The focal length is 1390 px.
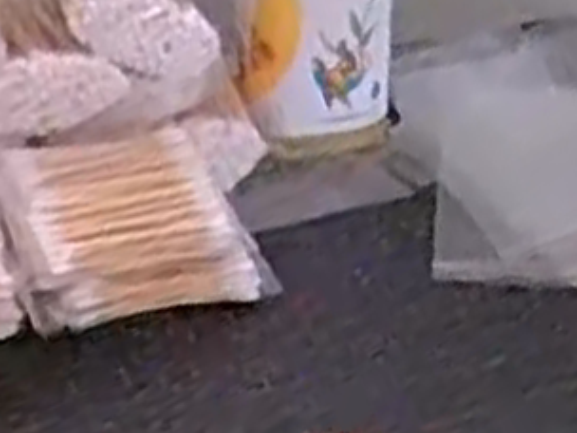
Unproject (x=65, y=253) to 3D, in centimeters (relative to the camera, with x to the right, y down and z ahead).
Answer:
(-7.6, 1.3, 49.5)

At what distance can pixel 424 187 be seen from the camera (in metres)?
0.587

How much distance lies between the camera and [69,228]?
0.500 meters

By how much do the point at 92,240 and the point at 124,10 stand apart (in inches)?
3.86

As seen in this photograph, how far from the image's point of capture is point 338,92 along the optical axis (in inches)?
23.40

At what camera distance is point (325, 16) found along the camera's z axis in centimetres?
57.0

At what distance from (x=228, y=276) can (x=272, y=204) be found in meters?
0.091

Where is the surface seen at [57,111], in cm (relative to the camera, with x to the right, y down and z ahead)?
(-8.6, -3.9, 54.7)

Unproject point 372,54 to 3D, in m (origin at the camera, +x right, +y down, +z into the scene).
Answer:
(0.035, -0.067, 0.586)

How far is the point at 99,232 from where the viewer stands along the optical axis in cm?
49.7

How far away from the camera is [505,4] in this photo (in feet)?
2.865

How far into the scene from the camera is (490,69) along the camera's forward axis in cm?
64.8

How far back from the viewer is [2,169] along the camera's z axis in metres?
0.520

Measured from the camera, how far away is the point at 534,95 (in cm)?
63.6
